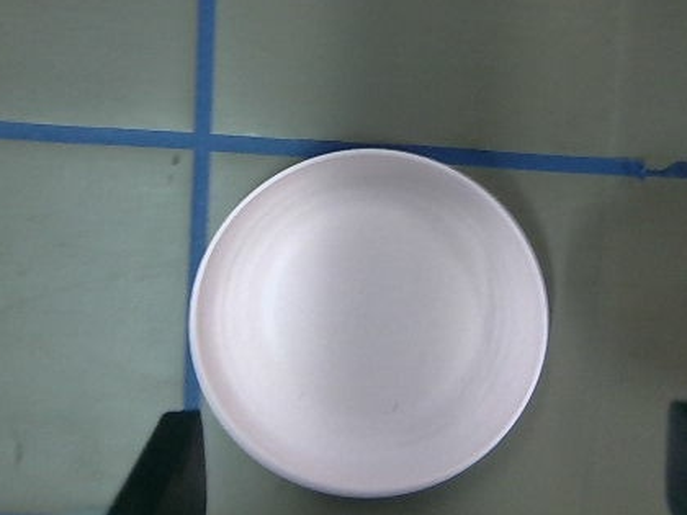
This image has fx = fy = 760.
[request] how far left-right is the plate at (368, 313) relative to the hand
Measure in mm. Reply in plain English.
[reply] I need to move sideways to line up with the plate at (368, 313), and the move is 14 millimetres to the left.
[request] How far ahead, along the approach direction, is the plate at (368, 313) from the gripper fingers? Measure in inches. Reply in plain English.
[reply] Along the tool axis, the plate at (368, 313) sits beyond the tool tip by 11 inches.
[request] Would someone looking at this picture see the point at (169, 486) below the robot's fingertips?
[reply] Yes.
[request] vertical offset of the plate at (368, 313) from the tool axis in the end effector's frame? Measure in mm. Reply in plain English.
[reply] For the arm to point straight at the plate at (368, 313), its up/down shift in the gripper's own frame is 67 millimetres down.
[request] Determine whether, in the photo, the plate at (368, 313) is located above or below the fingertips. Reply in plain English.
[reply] The plate at (368, 313) appears above the fingertips in the photo.
